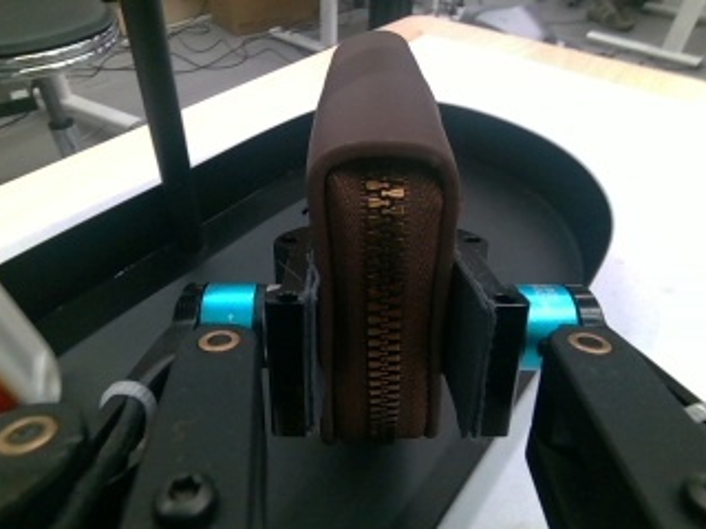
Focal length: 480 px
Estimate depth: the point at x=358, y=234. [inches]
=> ~3.3 in.
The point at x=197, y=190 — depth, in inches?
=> ~8.1 in.
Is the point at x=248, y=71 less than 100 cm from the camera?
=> No.
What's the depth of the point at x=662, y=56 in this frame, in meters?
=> ~2.131 m.
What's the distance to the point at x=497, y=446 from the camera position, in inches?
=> ~5.9 in.
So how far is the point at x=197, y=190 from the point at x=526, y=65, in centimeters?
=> ~30.1 cm.
